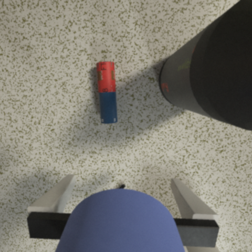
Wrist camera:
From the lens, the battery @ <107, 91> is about 18.4 cm away.
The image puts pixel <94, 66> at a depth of 19.8 cm.
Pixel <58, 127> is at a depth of 21.6 cm.
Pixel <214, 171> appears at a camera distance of 22.6 cm.
